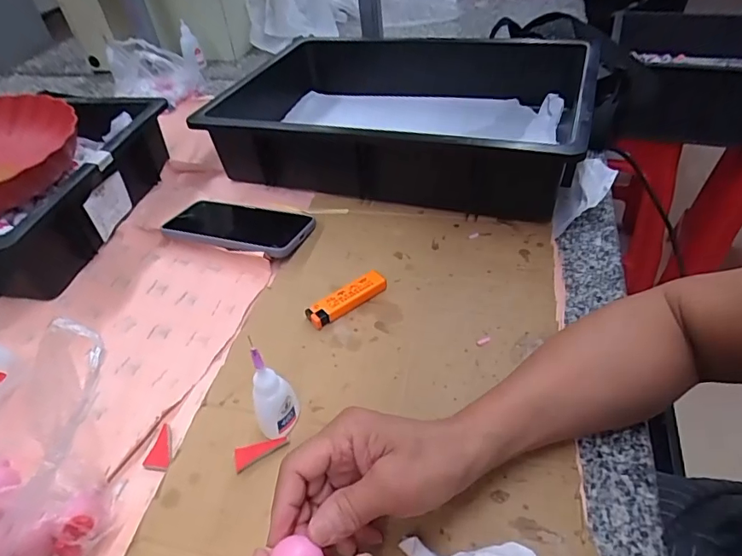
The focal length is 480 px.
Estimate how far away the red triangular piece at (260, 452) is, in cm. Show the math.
Opposite edges: (235, 468), (287, 437)
Physical size parallel to the image plane ≈ 4.5 cm
Size in pixels = √((287 - 235)² + (468 - 437)²) = 61 px
Distance from the camera = focal length · physical size / size in pixels = 480 · 4.5 / 61 = 35.4 cm
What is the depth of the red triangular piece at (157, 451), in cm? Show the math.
Opposite edges: (169, 425), (146, 469)
Physical size parallel to the image plane ≈ 3.7 cm
Size in pixels = √((169 - 146)² + (469 - 425)²) = 50 px
Distance from the camera = focal length · physical size / size in pixels = 480 · 3.7 / 50 = 35.5 cm
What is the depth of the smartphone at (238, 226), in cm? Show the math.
Opposite edges: (170, 220), (305, 239)
Physical size parallel to the image plane ≈ 15.4 cm
Size in pixels = √((305 - 170)² + (239 - 220)²) = 136 px
Distance from the camera = focal length · physical size / size in pixels = 480 · 15.4 / 136 = 54.4 cm
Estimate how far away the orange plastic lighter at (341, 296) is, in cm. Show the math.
Opposite edges: (309, 320), (383, 277)
Physical size parallel to the image plane ≈ 8.1 cm
Size in pixels = √((383 - 309)² + (320 - 277)²) = 86 px
Distance from the camera = focal length · physical size / size in pixels = 480 · 8.1 / 86 = 45.2 cm
